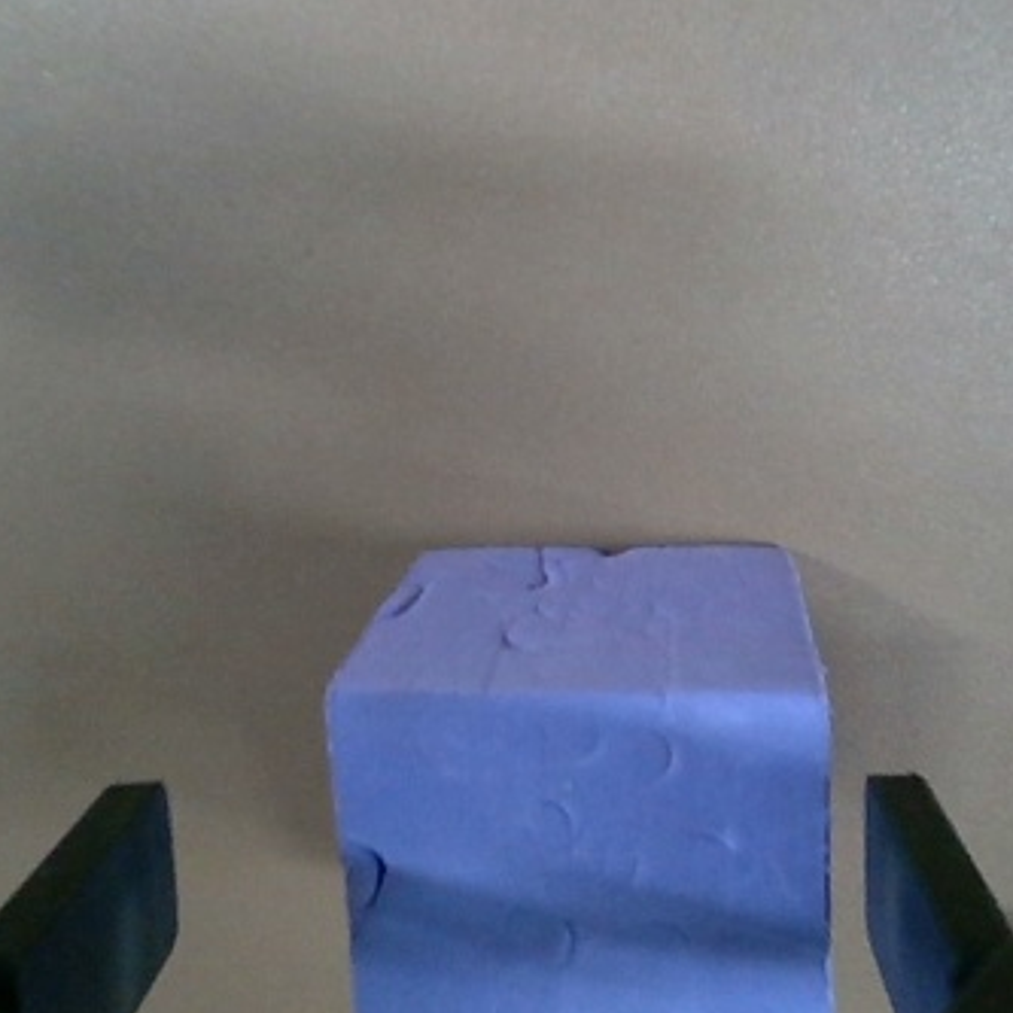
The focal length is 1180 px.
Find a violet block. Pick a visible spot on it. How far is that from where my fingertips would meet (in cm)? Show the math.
Where the fingertips would meet: at (523, 795), depth ≈ 16.4 cm
Violet block: at (582, 734), depth ≈ 13.4 cm
Forward = object depth − fingertip depth = 13.4 − 16.4 = -3.0 cm
Right of the fingertips ≈ 0.9 cm
Down from the fingertips ≈ -1.8 cm
Distance = √(forward² + right² + down²) = √((-3.0)² + 0.9² + (-1.8)²) = 3.6 cm
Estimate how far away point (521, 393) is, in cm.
18.7
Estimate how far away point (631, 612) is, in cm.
16.1
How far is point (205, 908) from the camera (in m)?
0.204
